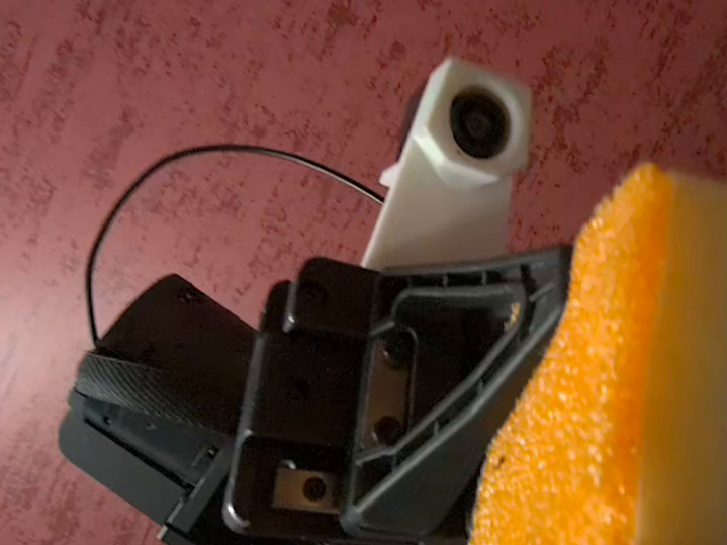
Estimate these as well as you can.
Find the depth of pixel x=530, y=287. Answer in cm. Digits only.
13.8

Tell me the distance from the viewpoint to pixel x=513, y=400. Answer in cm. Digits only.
13.7

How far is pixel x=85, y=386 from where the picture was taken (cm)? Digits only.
26.1

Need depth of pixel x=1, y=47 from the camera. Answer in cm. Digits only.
65.2

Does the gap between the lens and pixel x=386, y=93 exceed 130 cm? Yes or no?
no

